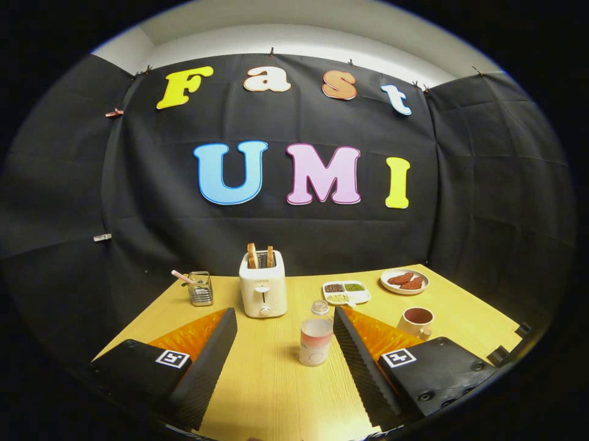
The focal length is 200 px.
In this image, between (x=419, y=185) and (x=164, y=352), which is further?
(x=419, y=185)

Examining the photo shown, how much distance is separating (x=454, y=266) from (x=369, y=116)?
1.123 metres

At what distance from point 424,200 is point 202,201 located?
1144 mm

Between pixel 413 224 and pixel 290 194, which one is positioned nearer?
pixel 290 194

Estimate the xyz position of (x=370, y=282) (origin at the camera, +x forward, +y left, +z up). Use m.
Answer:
(0.721, -0.305, -0.276)

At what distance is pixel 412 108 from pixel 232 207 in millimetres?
1256

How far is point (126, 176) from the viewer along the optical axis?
683 mm

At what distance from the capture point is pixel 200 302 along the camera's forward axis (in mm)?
531

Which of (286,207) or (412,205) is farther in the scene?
(412,205)

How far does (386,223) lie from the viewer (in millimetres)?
941

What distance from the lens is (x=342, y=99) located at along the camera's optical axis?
2.686 feet

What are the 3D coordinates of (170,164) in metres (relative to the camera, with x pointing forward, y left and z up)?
(0.725, 0.538, 0.289)

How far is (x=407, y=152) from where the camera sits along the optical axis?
919mm

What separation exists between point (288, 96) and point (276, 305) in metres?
0.973

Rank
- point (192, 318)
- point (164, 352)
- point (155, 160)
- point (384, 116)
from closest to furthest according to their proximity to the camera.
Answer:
1. point (164, 352)
2. point (192, 318)
3. point (155, 160)
4. point (384, 116)

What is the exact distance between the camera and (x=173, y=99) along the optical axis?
26.38 inches

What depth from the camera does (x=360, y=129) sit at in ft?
2.807

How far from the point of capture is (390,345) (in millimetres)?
77

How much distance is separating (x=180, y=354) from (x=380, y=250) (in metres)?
1.030

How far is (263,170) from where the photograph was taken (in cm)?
80.3

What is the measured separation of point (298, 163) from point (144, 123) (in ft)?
2.679

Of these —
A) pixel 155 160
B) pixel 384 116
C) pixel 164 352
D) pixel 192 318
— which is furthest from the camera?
pixel 384 116

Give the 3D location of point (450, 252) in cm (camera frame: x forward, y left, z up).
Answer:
(95.7, -97.1, -21.4)
